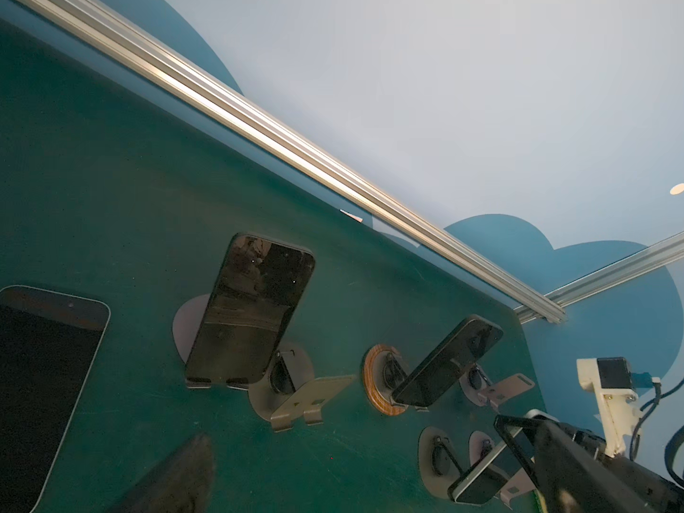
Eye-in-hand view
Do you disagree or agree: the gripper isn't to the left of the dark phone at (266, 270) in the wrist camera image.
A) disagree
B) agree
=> B)
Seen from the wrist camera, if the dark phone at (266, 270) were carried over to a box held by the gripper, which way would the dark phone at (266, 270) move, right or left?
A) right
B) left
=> A)
